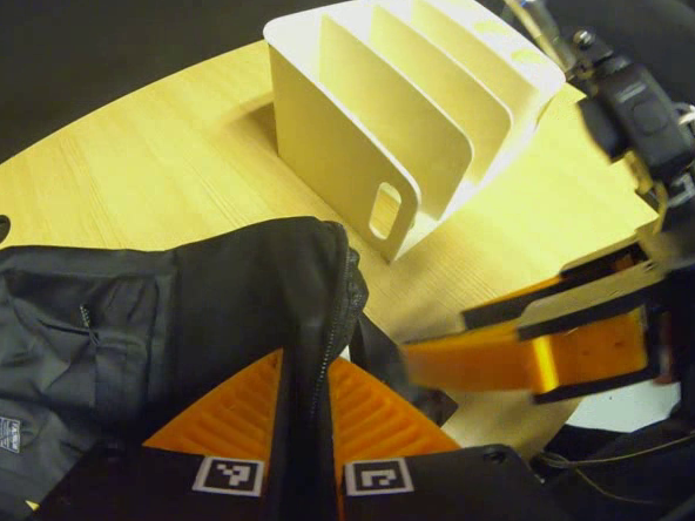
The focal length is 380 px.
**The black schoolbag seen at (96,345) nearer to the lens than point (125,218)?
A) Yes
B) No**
A)

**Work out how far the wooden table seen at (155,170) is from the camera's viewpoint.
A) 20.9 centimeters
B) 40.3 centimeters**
B)

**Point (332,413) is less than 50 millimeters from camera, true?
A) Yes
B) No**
B)

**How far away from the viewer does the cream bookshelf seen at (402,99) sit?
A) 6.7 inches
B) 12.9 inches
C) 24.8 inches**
B)

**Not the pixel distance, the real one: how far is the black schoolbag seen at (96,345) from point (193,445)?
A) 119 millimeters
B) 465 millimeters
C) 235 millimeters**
C)

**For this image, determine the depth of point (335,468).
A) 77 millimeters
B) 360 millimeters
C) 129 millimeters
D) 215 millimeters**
A)

